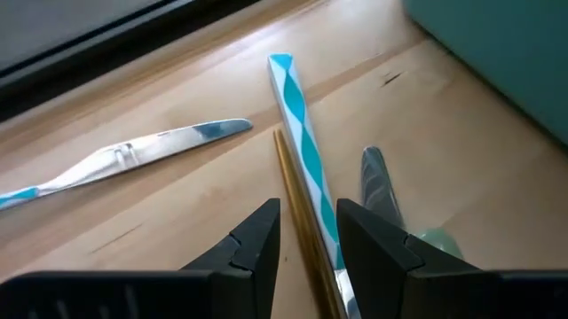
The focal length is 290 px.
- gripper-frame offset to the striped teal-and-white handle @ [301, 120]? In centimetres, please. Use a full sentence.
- Measured from the fingertips in gripper coordinates, the striped teal-and-white handle @ [301, 120] lies 0.2 centimetres left, 2.5 centimetres up and 4.8 centimetres forward.
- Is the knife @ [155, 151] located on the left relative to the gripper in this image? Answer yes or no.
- yes
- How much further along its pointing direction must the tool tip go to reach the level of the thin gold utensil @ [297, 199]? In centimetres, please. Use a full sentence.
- The along-axis distance from the fingertips to the thin gold utensil @ [297, 199] works out to 2.3 centimetres.
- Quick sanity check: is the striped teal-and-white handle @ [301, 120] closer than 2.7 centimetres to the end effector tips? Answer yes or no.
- no
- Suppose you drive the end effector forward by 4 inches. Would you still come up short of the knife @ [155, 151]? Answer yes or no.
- no
